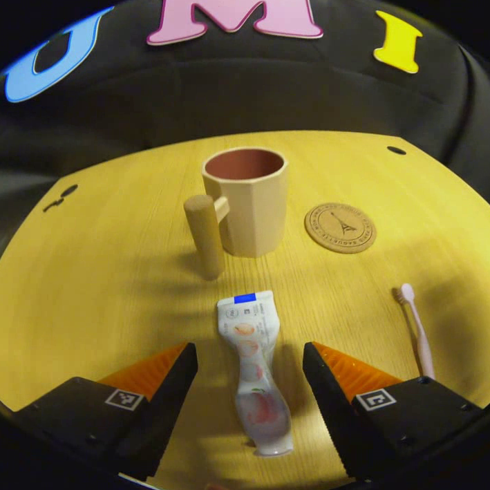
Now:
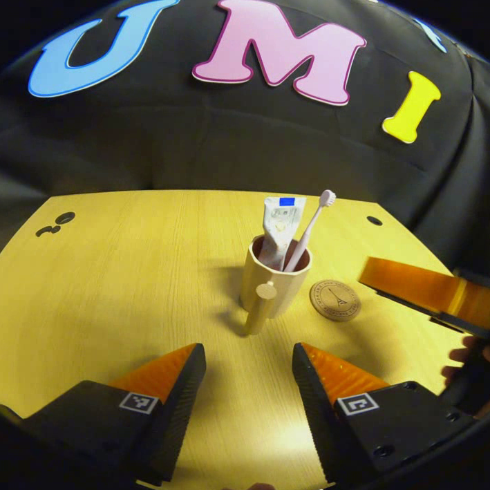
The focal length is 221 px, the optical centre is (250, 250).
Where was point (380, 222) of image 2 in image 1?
[403, 152]
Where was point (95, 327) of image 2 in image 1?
[77, 277]
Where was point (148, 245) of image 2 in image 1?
[137, 196]
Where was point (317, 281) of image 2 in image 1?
[316, 205]
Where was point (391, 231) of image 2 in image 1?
[419, 162]
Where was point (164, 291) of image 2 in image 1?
[142, 234]
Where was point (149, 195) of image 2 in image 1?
[148, 156]
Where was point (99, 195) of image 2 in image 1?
[103, 167]
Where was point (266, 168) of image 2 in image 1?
[259, 107]
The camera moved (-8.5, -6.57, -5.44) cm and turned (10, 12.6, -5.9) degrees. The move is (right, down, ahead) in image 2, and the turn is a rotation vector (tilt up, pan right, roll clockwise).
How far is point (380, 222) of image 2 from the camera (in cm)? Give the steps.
Match in image 1: (403, 152)
Lens distortion: too large to triangulate
Depth by eye ≈ 62.2 cm
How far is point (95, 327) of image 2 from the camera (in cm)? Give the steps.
Match in image 1: (77, 277)
Lens distortion: too large to triangulate
Depth by eye ≈ 22.6 cm
